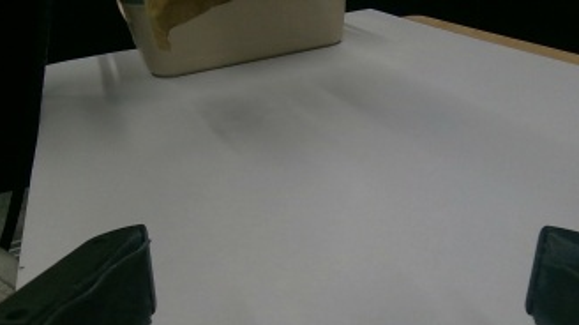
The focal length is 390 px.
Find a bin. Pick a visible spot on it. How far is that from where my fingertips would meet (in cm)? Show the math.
Where the fingertips would meet: at (336, 234), depth ≈ 11.2 cm
Bin: at (233, 34), depth ≈ 42.1 cm
Forward = object depth − fingertip depth = 42.1 − 11.2 = 30.9 cm
Right of the fingertips ≈ -8.9 cm
Down from the fingertips ≈ -20.1 cm
Total distance = √(forward² + right² + down²) = √(30.9² + (-8.9)² + (-20.1)²) = 37.9 cm
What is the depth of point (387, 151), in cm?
27.5
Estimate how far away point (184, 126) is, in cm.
32.2
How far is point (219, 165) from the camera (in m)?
0.270
